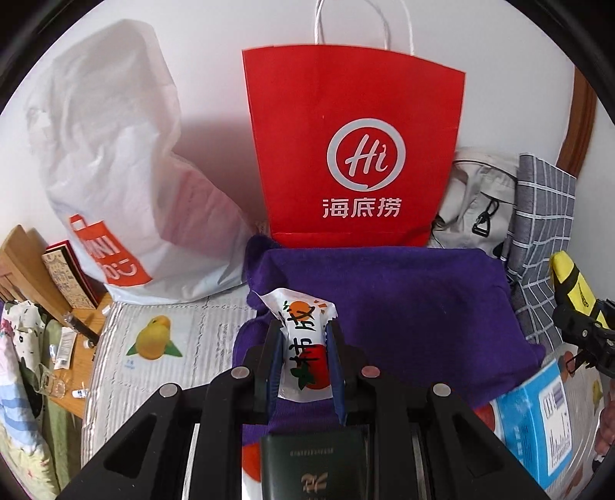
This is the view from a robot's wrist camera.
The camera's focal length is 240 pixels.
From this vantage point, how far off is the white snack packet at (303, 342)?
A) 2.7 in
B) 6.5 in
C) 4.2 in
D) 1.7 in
C) 4.2 in

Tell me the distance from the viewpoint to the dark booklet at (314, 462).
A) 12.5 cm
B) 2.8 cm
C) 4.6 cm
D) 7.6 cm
A) 12.5 cm

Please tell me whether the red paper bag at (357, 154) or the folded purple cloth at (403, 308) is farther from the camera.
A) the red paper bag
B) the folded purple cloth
B) the folded purple cloth

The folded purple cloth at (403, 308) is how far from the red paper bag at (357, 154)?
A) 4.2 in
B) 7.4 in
B) 7.4 in

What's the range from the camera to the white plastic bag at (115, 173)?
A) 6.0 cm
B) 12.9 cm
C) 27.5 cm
B) 12.9 cm

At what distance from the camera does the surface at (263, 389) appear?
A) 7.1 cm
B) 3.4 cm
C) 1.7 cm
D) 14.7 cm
A) 7.1 cm

